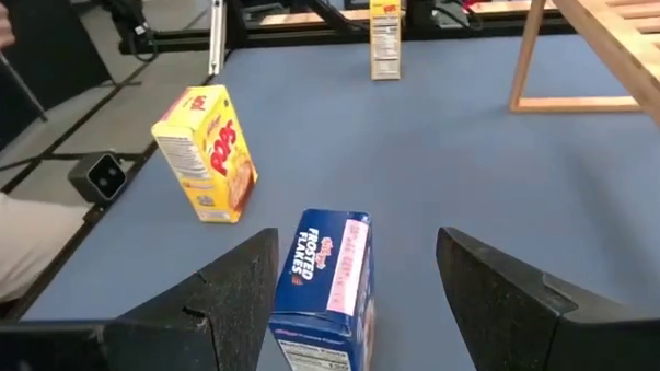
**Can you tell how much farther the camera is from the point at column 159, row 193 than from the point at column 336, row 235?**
~9.3 inches

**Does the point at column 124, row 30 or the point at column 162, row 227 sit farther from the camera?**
the point at column 124, row 30

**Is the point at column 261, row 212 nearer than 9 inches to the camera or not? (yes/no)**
no

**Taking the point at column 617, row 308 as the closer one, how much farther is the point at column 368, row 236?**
~5.6 inches

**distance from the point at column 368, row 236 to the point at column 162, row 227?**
~11.1 inches

